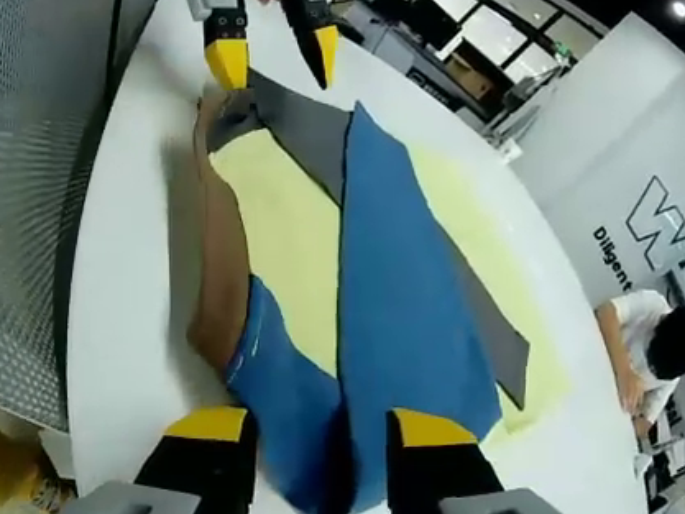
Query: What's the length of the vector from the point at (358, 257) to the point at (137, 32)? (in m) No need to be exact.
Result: 0.28
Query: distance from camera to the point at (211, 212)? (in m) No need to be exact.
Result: 0.15
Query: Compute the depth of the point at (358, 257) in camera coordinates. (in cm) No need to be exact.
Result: 22
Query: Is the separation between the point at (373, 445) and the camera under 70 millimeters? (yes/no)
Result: No.
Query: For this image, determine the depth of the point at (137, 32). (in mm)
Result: 225
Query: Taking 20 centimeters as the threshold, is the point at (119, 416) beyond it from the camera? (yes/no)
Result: No.
